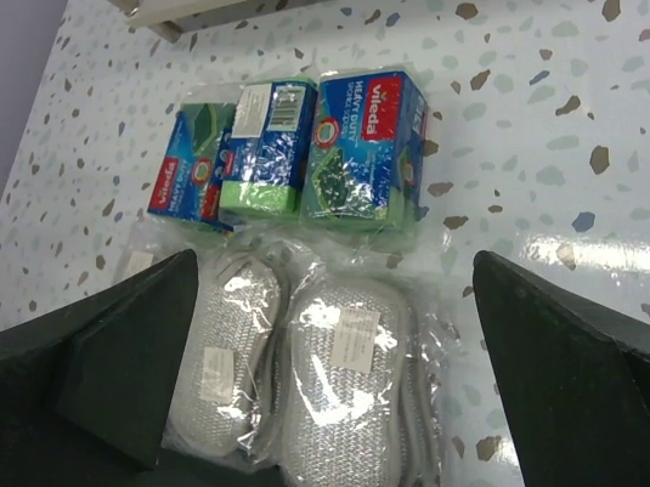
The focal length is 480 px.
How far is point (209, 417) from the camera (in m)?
0.363
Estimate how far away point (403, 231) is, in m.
0.364
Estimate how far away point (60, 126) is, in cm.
69.9
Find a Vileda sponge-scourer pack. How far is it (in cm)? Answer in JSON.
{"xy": [362, 182], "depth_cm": 34.3}
